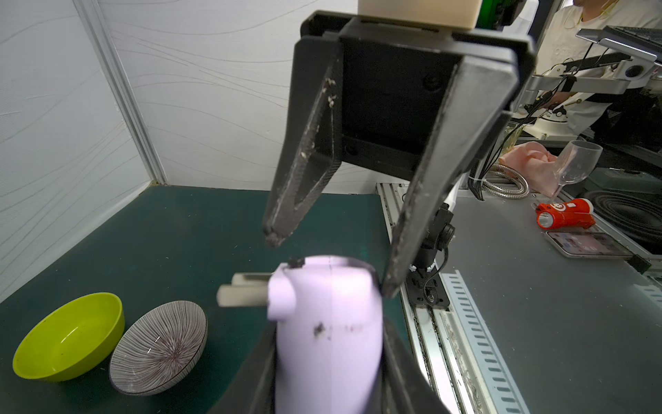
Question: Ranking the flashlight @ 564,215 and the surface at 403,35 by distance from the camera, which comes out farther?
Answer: the flashlight @ 564,215

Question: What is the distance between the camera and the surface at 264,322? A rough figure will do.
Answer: 0.39 metres

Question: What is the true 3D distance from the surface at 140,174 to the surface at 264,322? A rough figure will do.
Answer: 0.64 metres

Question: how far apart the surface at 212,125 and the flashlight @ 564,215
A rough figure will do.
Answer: 0.96 metres

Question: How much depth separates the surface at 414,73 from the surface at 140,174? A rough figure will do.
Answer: 0.63 metres

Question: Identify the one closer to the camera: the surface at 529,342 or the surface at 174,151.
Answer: the surface at 529,342

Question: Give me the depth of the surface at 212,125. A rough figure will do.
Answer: 0.69 metres

